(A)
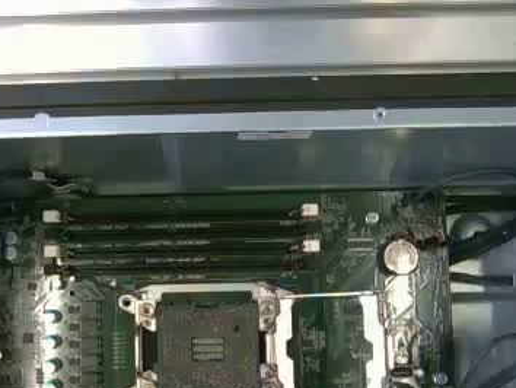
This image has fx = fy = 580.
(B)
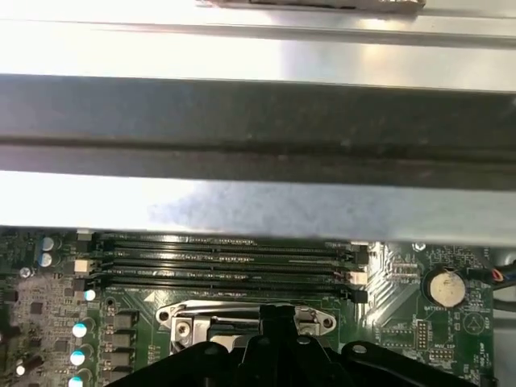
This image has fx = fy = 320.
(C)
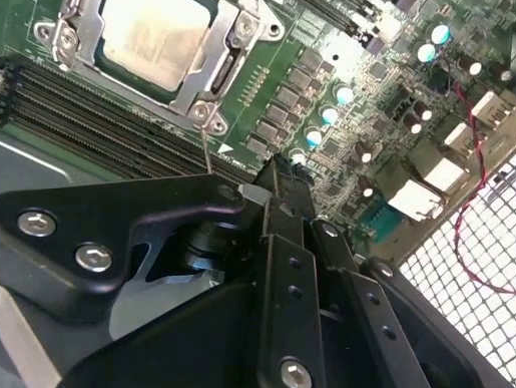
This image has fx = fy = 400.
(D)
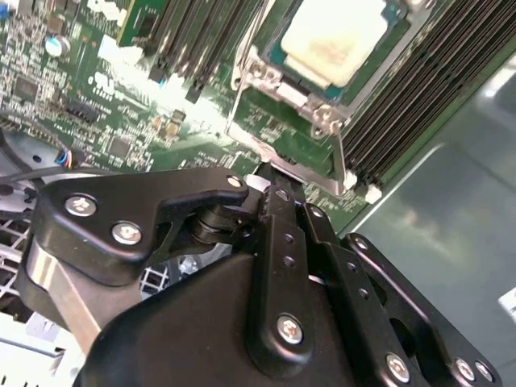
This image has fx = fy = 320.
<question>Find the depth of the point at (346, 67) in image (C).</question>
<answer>19.5 cm.</answer>
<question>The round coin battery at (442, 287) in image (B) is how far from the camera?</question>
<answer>17.8 cm.</answer>
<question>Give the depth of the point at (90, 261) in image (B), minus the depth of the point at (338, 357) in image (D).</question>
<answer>9.9 cm.</answer>
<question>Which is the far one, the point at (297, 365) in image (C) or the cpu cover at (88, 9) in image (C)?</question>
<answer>The cpu cover at (88, 9) in image (C).</answer>
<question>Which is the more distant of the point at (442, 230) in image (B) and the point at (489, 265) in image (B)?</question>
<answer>The point at (489, 265) in image (B).</answer>
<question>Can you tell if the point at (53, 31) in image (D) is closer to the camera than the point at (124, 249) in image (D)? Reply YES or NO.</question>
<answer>NO.</answer>
